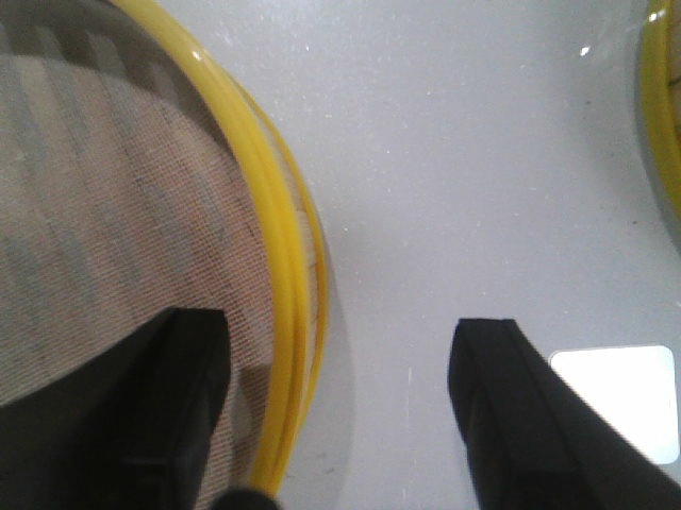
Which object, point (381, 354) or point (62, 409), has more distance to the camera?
point (381, 354)

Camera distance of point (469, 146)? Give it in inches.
7.6 in

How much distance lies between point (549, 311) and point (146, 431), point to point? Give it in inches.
6.1 in

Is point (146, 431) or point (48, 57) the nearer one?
point (146, 431)

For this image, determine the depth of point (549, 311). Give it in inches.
7.5 in

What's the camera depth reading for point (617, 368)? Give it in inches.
7.4 in

